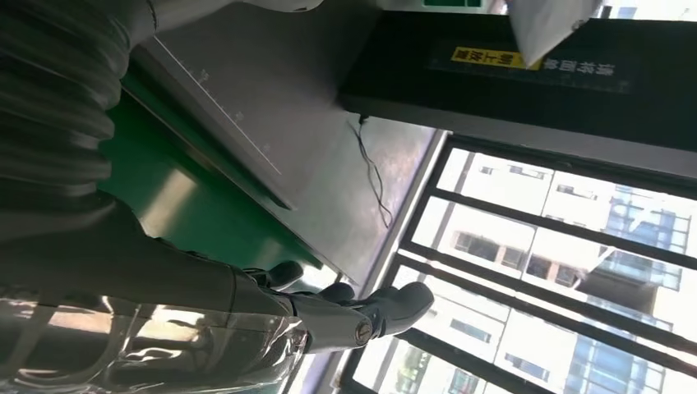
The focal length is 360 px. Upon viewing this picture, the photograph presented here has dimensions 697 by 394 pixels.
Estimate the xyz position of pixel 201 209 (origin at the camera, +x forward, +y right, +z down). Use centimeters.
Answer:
(37.5, -15.4, 0.8)

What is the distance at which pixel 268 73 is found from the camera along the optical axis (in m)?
0.331

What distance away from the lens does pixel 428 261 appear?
3.016 metres

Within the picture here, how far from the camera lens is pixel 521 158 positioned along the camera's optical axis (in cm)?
306.0

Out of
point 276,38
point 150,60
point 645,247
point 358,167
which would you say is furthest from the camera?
point 645,247

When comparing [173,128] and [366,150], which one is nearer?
[173,128]

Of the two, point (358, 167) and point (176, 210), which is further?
point (358, 167)

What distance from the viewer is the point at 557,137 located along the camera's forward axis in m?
0.337

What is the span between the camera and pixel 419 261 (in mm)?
3028

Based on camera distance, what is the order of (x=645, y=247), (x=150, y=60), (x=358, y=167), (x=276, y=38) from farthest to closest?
1. (x=645, y=247)
2. (x=358, y=167)
3. (x=276, y=38)
4. (x=150, y=60)

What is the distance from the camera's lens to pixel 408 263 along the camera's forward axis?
3.048 meters

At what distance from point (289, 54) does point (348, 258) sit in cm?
41.1

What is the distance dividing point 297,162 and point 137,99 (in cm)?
17.2

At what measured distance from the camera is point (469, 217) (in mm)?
3048

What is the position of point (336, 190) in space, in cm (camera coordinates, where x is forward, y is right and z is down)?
(55.8, -1.7, -1.8)

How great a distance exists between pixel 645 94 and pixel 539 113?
0.085 m

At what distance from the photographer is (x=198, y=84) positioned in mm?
274

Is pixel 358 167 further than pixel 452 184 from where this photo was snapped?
No

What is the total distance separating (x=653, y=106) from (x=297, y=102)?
32.8 cm

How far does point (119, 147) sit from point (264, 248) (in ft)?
0.750

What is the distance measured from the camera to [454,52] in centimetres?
40.0

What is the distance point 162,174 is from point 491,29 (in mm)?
379

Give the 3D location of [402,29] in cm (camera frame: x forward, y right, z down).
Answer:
(44.0, 6.9, -21.5)
